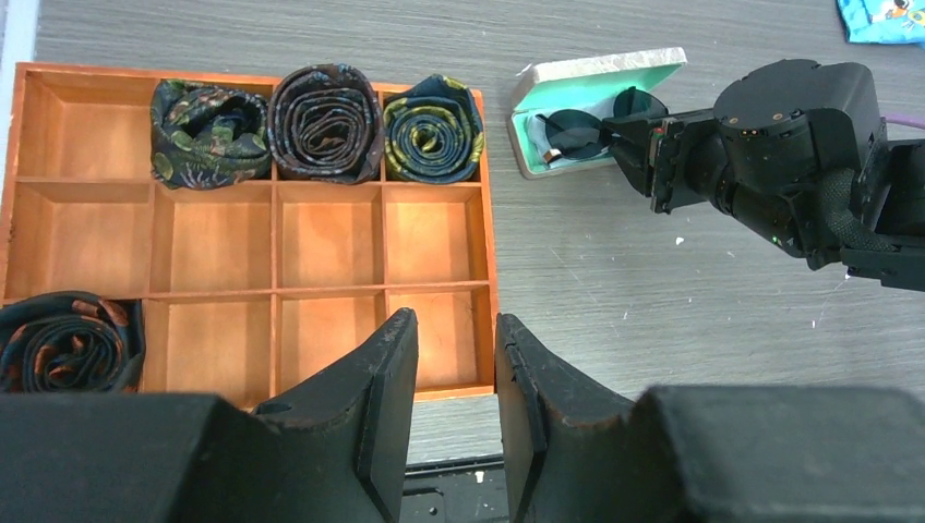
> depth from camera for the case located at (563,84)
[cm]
41.0
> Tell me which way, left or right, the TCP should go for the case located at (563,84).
right
